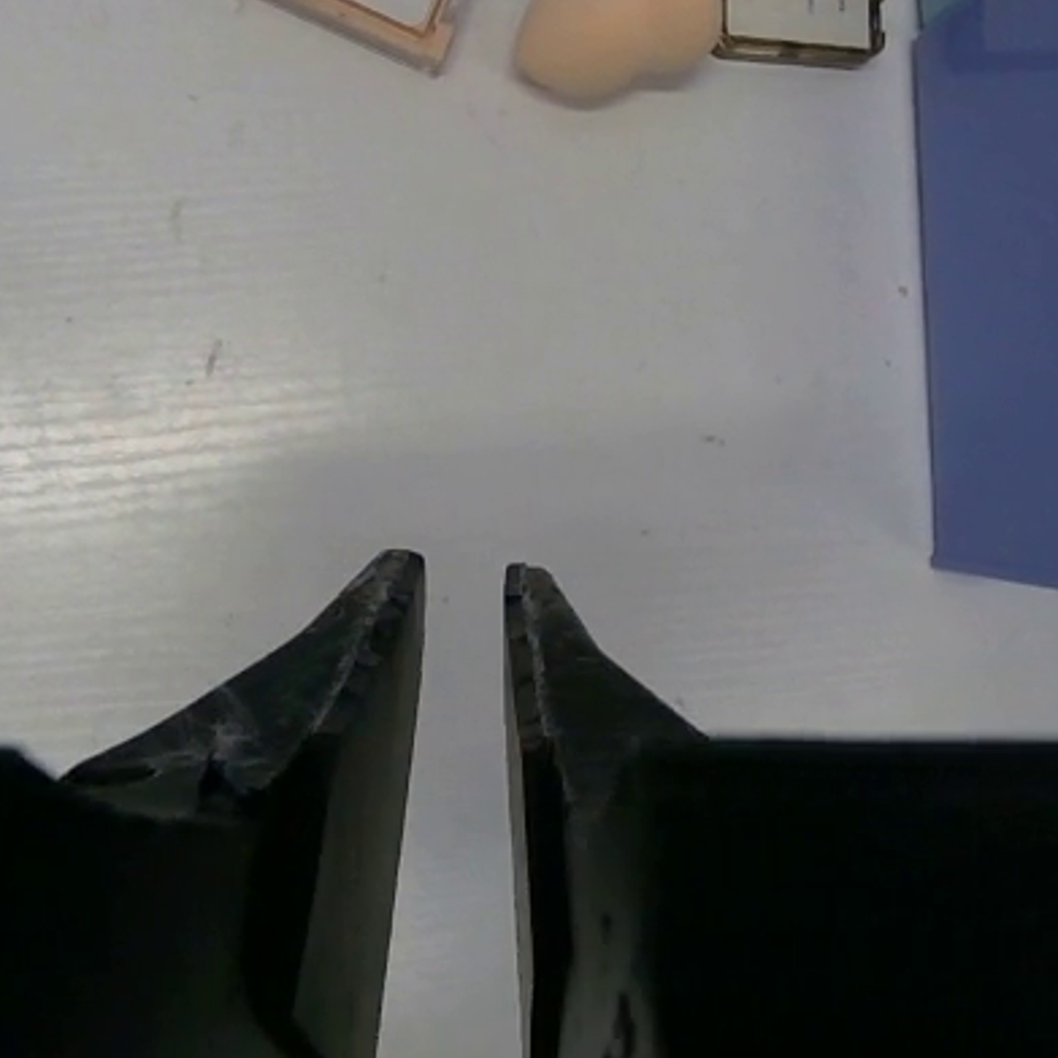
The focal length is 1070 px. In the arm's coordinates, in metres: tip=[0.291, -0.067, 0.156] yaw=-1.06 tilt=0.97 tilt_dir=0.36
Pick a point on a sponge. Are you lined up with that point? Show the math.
Sponge: at (615, 14)
Going straight down, the gripper lands at: (365, 559)
Gap right in the image ≈ 0.059 m
Gap up in the image ≈ 0.141 m
Image right, in the arm's axes = (cos(yaw), sin(yaw)) = (cos(-1.06), sin(-1.06)) = (0.489, -0.872)
Image up, in the arm's axes = (-sin(yaw), cos(yaw)) = (0.872, 0.489)
Move = gap right * image right + gap up * image up = 0.059 * (0.489, -0.872) + 0.141 * (0.872, 0.489) = (0.152, 0.018) m
Target = tip + move = (0.291, -0.067) + (0.152, 0.018) = (0.443, -0.049) m
Distance to move = sqrt(0.152^2 + 0.018^2) = 0.153 m
Lined up (within 0.02 m)? 0.153 >= 0.02, so no
